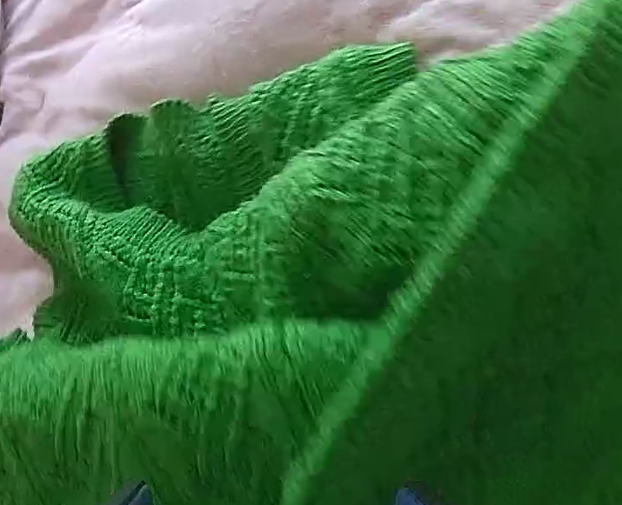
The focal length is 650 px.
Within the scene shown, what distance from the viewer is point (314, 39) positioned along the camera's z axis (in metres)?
0.358

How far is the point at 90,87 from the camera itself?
473 mm

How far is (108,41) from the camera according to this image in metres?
0.485

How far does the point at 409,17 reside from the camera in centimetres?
33.3

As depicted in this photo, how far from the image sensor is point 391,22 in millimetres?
337

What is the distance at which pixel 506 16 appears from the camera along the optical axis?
0.306 metres

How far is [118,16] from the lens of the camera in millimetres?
495

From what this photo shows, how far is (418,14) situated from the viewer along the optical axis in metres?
0.331
